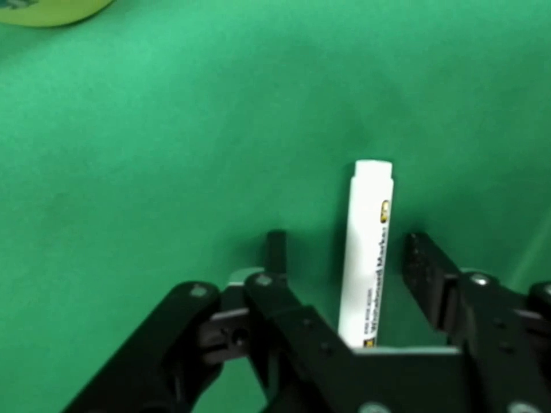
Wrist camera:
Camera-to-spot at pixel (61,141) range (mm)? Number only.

153

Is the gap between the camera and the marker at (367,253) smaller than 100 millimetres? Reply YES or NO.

NO

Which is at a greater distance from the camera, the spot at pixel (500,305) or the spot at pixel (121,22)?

spot at pixel (121,22)

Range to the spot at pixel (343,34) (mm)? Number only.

145

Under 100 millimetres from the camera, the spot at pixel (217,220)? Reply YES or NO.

NO

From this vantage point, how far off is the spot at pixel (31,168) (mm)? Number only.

155

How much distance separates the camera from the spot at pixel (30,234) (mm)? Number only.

162

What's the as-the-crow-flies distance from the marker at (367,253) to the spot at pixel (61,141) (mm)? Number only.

118

